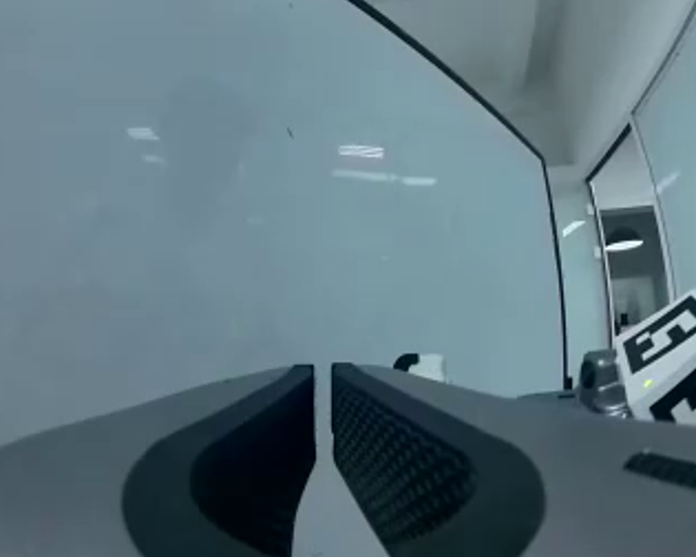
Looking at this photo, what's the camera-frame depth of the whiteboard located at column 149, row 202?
The camera is 0.20 metres from the whiteboard located at column 149, row 202.
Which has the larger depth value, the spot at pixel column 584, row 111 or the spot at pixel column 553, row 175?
The spot at pixel column 553, row 175 lies farther out.
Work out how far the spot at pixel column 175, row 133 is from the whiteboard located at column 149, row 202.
It's about 0.06 metres.
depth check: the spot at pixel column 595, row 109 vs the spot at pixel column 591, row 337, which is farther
It would be the spot at pixel column 591, row 337.
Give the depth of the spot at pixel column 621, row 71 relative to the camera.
Depth: 1.43 metres.
